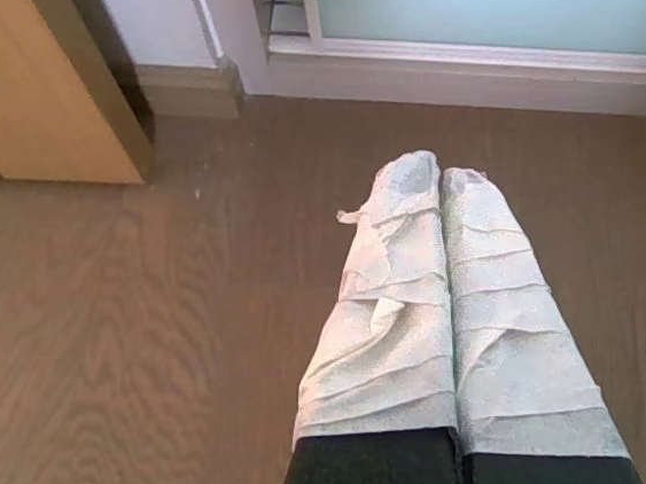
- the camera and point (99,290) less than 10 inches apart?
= no
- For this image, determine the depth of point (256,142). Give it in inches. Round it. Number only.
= 33
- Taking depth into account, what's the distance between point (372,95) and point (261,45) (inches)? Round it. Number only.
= 6
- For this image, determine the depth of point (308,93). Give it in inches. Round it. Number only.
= 34
